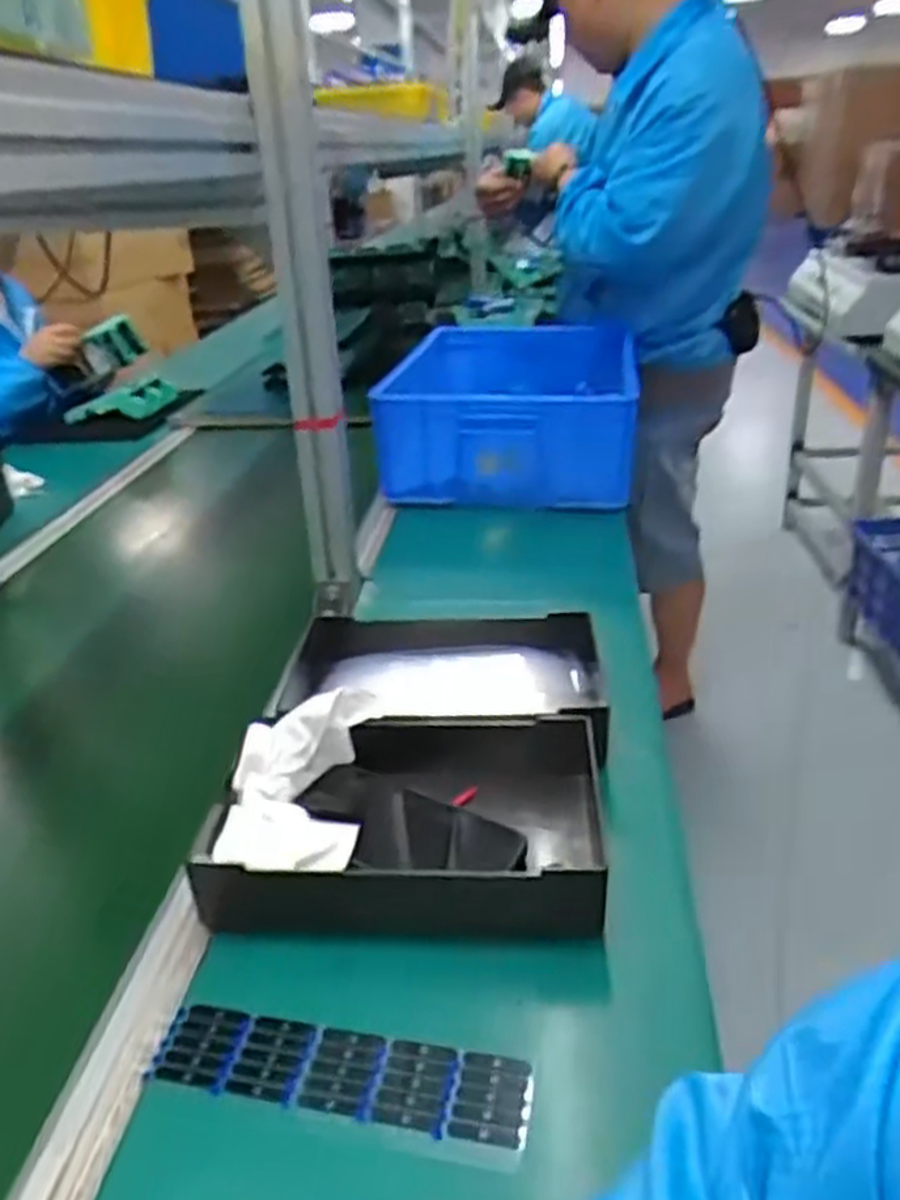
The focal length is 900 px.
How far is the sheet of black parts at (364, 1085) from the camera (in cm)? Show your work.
Endpoints: (161, 1043), (530, 1116)
Real size ≈ 19.5 cm
Size in the image = √((530 − 161)² + (1116 − 1043)²) = 376 px
Depth = focal length × real size ÷ size in the image = 900 × 19.5 ÷ 376 = 46.7 cm
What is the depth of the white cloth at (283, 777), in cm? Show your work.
Endpoints: (339, 687), (307, 872)
Real size ≈ 13.0 cm
Size in the image = √((339 − 307)² + (872 − 687)²) = 188 px
Depth = focal length × real size ÷ size in the image = 900 × 13.0 ÷ 188 = 62.2 cm
